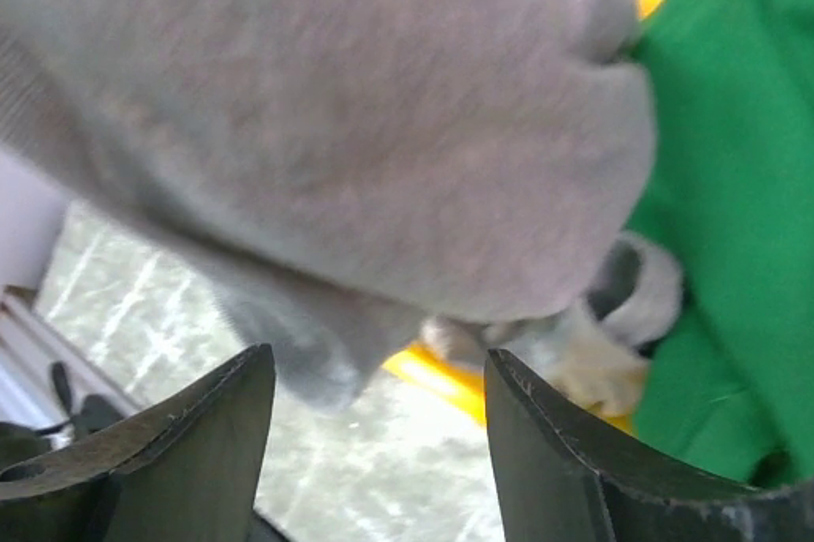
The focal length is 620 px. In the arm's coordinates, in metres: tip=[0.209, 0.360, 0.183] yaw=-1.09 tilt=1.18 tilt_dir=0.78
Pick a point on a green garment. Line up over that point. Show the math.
Green garment: at (767, 49)
Spot straight below the gripper: (603, 392)
Offset right in the picture ≈ 0.084 m
Offset up in the picture ≈ 0.101 m
Picture right, in the arm's axes = (cos(yaw), sin(yaw)) = (cos(-1.09), sin(-1.09)) = (0.462, -0.887)
Picture up, in the arm's axes = (-sin(yaw), cos(yaw)) = (0.887, 0.462)
Move = offset right × picture right + offset up × picture up = 0.084 × (0.462, -0.887) + 0.101 × (0.887, 0.462) = (0.128, -0.028) m
Target = tip + move = (0.209, 0.360) + (0.128, -0.028) = (0.337, 0.332) m
Length of the move = √(0.128² + (-0.028)²) = 0.131 m
Lined up to begin with (within 0.02 m)? 0.131 ≥ 0.02, so no
